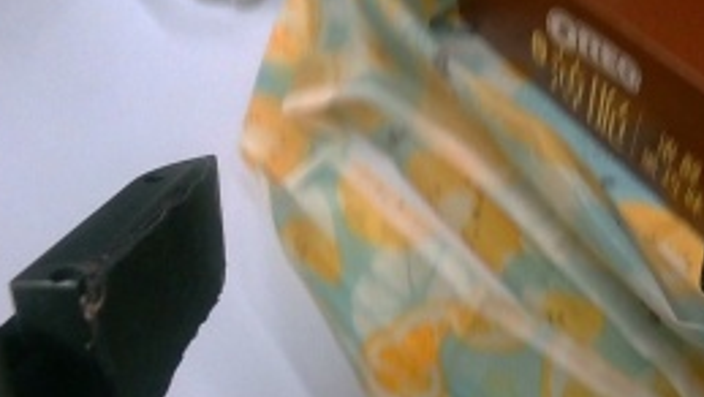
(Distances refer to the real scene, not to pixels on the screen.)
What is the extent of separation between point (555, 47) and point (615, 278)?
8.5 centimetres

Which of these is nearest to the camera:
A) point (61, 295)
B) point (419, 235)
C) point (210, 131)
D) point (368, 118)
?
point (61, 295)

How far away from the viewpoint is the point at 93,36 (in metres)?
0.290

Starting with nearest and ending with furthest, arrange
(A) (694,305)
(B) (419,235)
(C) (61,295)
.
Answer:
(C) (61,295) → (A) (694,305) → (B) (419,235)

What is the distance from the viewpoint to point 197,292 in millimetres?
88

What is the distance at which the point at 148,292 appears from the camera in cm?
7.6

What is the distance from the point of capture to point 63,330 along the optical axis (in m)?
0.066

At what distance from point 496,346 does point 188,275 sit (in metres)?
0.093

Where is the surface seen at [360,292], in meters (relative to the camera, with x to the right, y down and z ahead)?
(0.003, 0.027, 0.173)

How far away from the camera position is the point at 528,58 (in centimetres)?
21.3

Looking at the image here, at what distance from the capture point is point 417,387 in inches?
5.95

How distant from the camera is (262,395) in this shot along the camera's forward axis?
0.171 metres

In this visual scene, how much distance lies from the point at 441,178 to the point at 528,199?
0.091ft

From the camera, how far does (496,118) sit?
0.159m

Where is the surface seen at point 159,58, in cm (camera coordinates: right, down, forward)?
(-8.6, -6.4, 27.2)

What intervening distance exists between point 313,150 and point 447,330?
0.268ft

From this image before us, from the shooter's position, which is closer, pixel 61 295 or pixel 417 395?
pixel 61 295

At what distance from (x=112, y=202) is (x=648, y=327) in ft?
0.409

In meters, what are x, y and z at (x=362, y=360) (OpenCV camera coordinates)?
(0.003, 0.040, 0.151)

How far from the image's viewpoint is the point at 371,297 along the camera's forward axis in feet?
0.560

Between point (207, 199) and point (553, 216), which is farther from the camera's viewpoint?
point (553, 216)

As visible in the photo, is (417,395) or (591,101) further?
(591,101)
